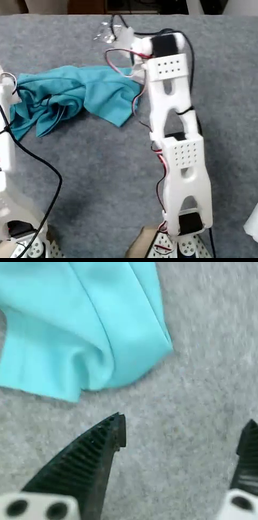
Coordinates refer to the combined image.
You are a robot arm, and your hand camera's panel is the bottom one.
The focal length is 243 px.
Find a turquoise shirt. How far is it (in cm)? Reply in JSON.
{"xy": [80, 326], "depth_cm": 20.0}
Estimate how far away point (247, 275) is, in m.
0.23
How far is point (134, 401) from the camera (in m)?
0.23
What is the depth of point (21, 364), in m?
0.19
